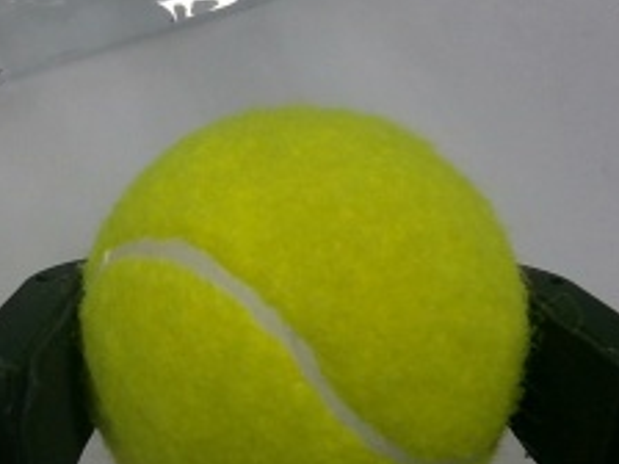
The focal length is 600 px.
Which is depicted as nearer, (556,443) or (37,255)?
(556,443)

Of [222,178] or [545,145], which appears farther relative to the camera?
[545,145]

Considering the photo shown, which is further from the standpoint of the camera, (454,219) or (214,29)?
(214,29)

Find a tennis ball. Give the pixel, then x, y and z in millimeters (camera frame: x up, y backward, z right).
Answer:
(305, 327), at (-10, -64, -1)

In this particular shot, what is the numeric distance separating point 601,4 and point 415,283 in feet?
0.80

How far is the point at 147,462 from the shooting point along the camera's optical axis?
7.0 centimetres

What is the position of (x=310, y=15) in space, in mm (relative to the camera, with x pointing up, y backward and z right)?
(82, -233, 0)

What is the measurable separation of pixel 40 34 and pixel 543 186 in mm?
184

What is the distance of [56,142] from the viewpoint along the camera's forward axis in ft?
0.62

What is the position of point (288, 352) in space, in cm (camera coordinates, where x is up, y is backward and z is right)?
(-1.3, -6.4, -0.2)

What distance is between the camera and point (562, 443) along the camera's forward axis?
82 mm

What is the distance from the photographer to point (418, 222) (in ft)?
0.23

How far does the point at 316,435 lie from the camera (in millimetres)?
65

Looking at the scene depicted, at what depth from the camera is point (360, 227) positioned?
6.9 centimetres

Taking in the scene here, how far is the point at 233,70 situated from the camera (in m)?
0.21

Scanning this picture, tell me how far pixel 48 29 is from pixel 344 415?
19.5cm

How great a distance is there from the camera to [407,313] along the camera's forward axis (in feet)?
0.22

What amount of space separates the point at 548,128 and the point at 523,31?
4.5 cm
